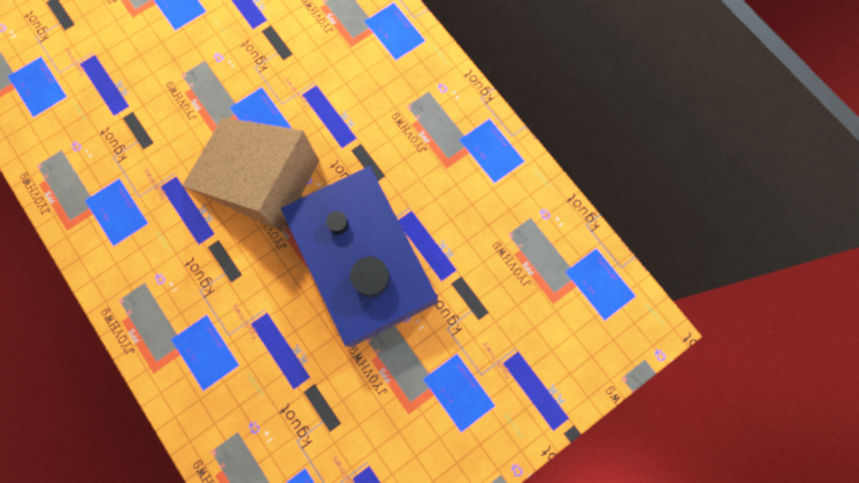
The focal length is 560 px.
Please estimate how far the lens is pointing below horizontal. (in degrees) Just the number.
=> 77
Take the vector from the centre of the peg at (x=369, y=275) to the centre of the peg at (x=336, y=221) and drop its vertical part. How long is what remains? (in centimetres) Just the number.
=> 8.7
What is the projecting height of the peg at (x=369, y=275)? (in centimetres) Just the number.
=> 3.0
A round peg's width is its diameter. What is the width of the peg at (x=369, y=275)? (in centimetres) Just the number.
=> 4.9
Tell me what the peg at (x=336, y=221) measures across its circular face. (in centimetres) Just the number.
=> 2.7
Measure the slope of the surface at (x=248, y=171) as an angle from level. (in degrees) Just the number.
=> 33
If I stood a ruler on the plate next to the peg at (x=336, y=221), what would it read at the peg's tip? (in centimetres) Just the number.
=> 2.0
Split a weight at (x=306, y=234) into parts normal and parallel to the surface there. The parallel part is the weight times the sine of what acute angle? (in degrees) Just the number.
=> 0
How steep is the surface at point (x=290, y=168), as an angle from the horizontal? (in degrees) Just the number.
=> 89
